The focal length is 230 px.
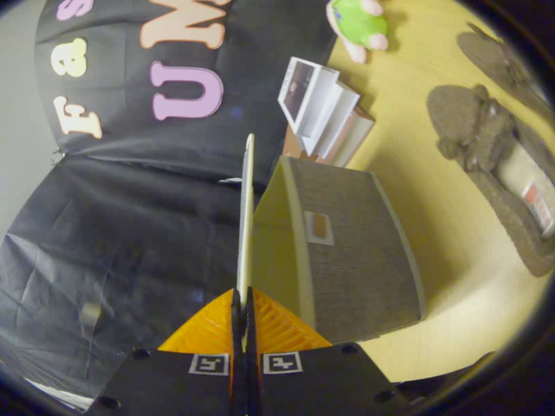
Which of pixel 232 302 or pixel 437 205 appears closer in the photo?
pixel 232 302

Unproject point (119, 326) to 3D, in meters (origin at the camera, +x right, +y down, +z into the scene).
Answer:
(-0.543, 0.504, 0.550)

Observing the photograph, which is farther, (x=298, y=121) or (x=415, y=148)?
(x=298, y=121)

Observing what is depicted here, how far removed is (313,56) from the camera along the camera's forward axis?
2.084 feet

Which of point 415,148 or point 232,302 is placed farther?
point 415,148

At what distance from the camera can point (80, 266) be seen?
0.623 meters

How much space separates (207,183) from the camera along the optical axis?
1072 mm

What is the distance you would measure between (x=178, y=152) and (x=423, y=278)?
1.137 metres

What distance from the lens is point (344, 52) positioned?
1.438 feet

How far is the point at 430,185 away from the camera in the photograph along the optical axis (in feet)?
0.831

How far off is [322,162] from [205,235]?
2.065 ft

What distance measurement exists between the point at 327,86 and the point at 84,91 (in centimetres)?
108.4

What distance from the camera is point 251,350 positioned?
7.4cm

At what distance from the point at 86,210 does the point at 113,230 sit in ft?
0.726

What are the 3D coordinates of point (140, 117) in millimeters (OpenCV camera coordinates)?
(-615, -486, 820)

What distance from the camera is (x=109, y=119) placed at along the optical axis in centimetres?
79.8

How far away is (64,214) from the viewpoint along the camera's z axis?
719mm
